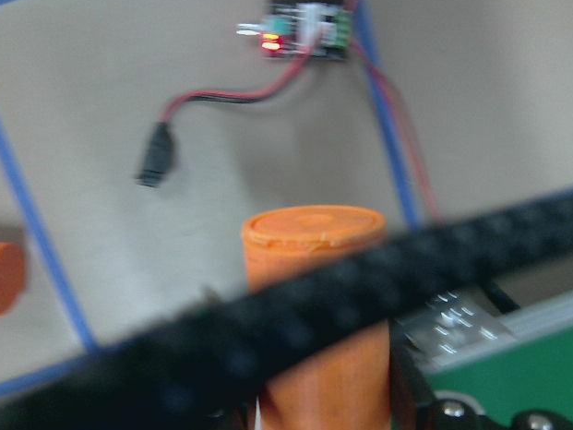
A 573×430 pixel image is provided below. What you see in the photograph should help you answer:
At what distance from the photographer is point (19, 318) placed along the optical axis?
0.969 feet

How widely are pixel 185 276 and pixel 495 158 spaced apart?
22.8 centimetres

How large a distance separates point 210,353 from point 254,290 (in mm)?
25

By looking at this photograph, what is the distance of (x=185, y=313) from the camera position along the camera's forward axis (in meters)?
0.30

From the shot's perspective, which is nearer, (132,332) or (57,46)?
(57,46)

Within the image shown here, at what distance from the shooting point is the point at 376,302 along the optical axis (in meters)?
0.15

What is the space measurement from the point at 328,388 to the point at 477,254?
0.10 metres

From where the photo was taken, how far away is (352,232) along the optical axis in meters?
0.15

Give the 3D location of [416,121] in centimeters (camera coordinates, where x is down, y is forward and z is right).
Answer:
(-6.2, 28.6, 8.7)

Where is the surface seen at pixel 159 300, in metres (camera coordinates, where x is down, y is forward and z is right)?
(0.059, 0.297, -0.089)

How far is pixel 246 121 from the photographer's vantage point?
279 mm

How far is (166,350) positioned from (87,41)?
21.3 centimetres

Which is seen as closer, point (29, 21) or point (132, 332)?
point (29, 21)

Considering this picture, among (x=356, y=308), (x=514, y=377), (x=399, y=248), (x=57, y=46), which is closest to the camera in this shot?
(x=356, y=308)

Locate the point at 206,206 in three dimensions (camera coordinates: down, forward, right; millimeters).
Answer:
(-6, 287, -54)

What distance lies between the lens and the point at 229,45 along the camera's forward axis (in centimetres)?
27.0

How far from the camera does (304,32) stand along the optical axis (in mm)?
263

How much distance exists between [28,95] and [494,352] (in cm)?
31.9

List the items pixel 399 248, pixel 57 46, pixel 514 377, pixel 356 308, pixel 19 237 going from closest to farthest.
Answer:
pixel 356 308
pixel 399 248
pixel 514 377
pixel 57 46
pixel 19 237

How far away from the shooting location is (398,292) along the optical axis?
0.15m

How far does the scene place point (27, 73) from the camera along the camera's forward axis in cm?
26.6

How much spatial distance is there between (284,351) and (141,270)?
185 mm

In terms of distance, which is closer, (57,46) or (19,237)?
(57,46)
